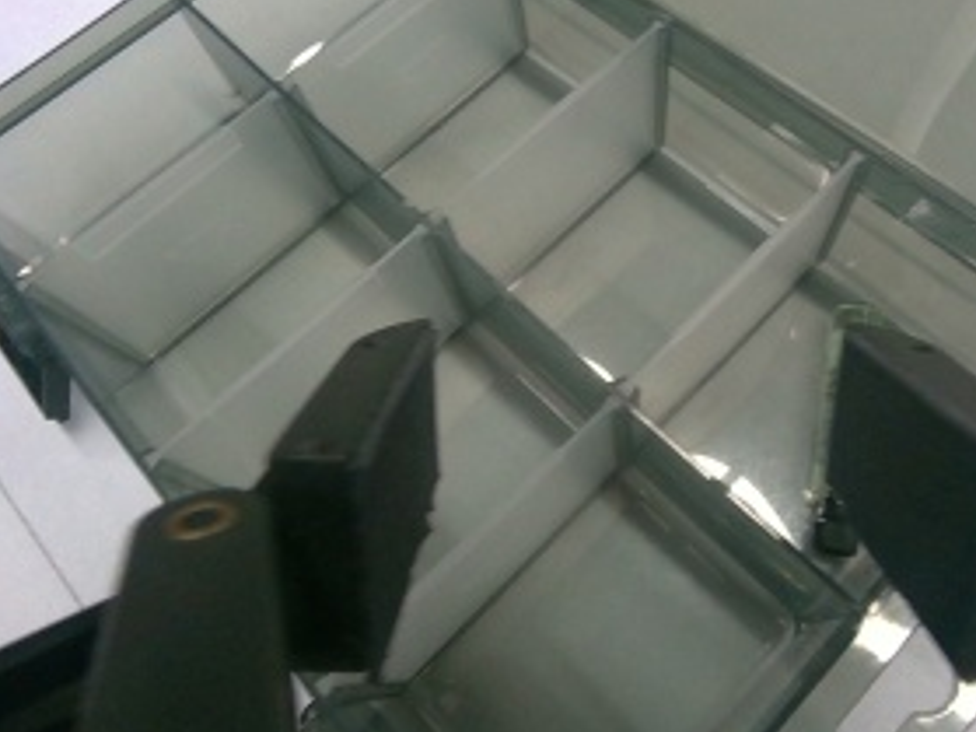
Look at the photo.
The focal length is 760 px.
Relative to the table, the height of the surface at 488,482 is 0.0 cm.
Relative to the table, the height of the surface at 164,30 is 3.3 cm.
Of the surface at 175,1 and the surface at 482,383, the surface at 482,383 is lower.
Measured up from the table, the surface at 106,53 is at 3.7 cm.
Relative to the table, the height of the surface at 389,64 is 2.7 cm.
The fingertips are 5.2 cm off the table.
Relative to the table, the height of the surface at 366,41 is 3.6 cm.
